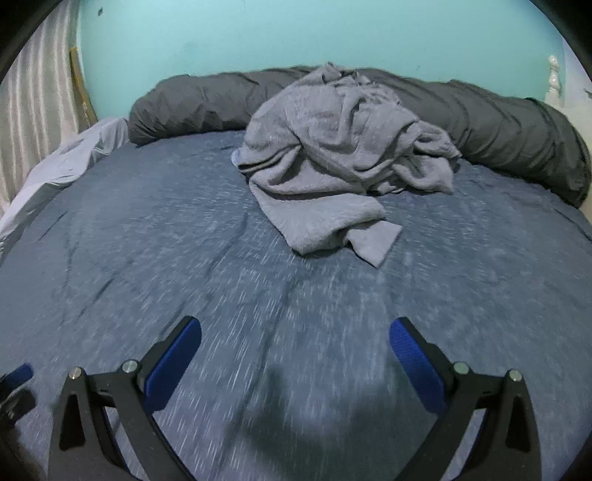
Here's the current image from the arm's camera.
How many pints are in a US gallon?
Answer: There are eight pints in a US gallon.
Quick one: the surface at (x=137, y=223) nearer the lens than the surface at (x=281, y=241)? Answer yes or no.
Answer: No
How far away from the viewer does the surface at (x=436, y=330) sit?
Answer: 7.2 inches
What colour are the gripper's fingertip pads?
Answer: Dark blue
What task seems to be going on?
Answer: The robot seems to be about to pick up or fold a crumpled cloth on a bed.
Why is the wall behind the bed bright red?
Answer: The wall isn't red; it's a light turquoise.
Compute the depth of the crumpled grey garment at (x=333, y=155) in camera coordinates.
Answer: 12.3 inches
